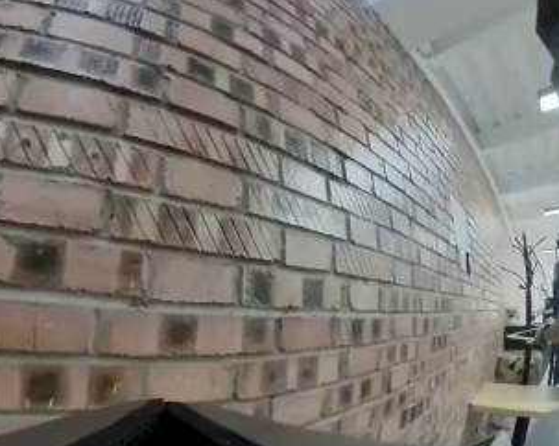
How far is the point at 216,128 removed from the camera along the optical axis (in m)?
0.37

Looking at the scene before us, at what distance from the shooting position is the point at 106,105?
26.7 cm

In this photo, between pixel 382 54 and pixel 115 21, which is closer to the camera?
pixel 115 21

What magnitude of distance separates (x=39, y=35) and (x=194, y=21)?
249 mm

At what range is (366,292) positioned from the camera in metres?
0.56

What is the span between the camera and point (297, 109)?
1.709ft

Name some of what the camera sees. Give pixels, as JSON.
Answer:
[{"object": "table", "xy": [530, 402]}]

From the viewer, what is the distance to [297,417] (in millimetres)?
379

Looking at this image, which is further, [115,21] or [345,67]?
[345,67]

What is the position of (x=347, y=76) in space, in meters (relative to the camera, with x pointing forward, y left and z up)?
(0.727, -0.191, 0.372)

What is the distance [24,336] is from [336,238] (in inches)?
18.87

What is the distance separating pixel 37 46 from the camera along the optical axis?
8.61 inches

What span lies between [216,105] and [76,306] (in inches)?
12.71

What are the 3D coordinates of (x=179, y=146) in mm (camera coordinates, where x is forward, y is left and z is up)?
(324, 116, 97)

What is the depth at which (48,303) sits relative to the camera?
0.18m

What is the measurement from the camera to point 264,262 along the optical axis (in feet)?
1.26

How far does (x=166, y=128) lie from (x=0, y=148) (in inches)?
7.56

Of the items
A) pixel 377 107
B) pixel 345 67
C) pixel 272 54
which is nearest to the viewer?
pixel 272 54
